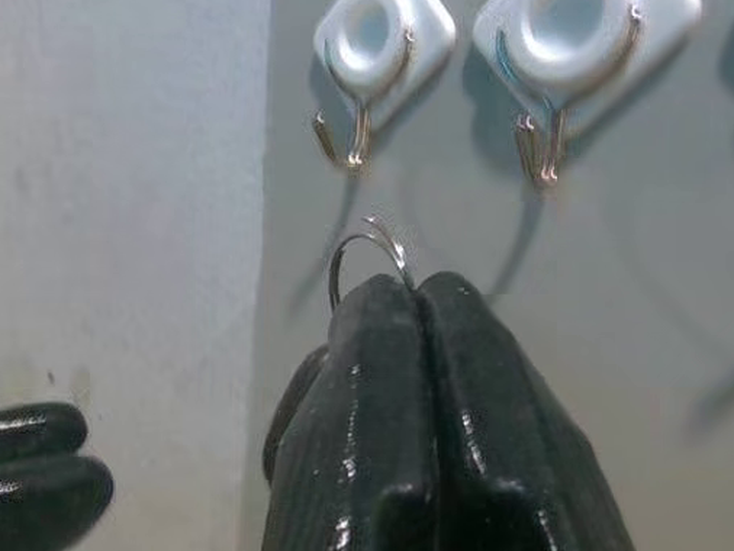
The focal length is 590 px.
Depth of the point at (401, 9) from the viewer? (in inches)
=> Around 6 in.
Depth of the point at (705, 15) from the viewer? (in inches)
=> Around 4 in.
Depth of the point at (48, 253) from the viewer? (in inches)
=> Around 12 in.
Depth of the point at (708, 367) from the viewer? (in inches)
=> Around 4 in.
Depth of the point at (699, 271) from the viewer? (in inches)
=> Around 4 in.
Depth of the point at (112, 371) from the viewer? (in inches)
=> Around 11 in.
